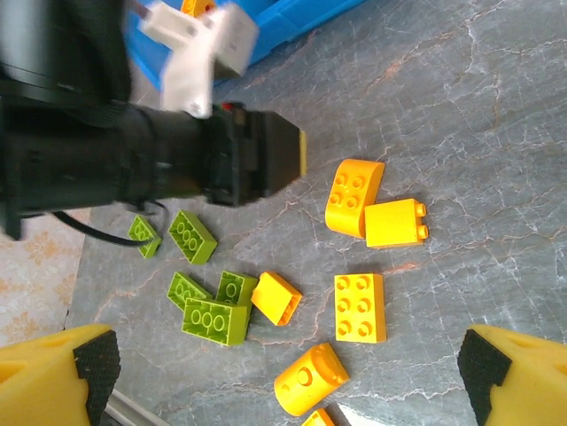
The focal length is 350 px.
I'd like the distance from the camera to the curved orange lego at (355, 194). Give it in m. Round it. 0.27 m or so.
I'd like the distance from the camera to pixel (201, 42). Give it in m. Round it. 0.21 m or so.
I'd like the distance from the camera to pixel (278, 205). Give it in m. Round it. 0.34 m or so.
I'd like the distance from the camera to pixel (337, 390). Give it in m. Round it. 0.27 m or so.
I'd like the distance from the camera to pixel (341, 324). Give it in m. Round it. 0.25 m or so.
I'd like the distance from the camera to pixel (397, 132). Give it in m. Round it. 0.28 m or so.
